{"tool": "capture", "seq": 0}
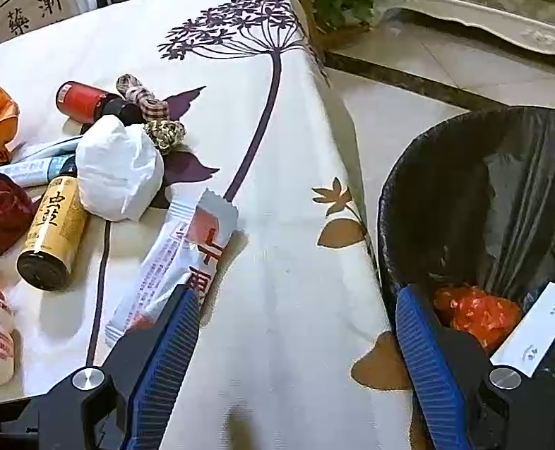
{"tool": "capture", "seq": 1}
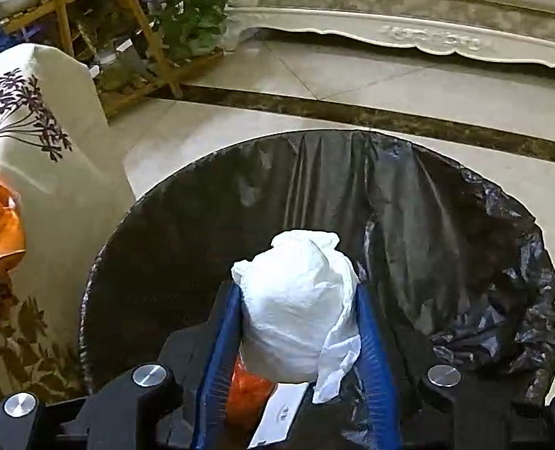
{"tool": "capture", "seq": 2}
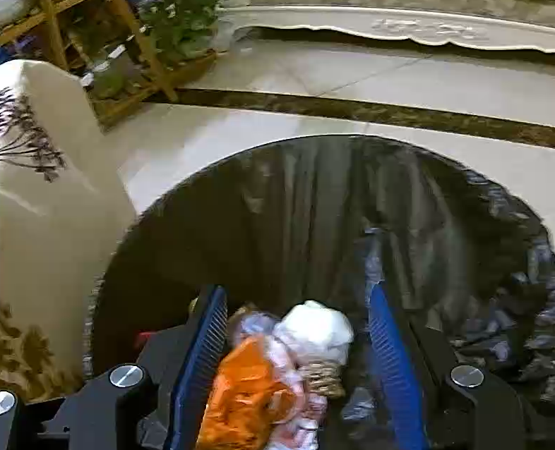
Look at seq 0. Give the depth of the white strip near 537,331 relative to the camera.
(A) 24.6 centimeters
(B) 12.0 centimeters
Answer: A
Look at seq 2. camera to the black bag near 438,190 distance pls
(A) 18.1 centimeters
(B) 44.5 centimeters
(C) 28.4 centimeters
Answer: C
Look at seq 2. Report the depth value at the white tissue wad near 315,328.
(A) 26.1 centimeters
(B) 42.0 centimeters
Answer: A
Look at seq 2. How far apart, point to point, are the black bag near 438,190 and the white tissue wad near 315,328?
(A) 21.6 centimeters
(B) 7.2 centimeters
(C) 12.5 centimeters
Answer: C
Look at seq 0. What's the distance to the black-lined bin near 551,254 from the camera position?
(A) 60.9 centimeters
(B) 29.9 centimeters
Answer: B
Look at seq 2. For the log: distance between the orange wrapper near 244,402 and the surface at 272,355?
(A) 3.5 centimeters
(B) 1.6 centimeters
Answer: A
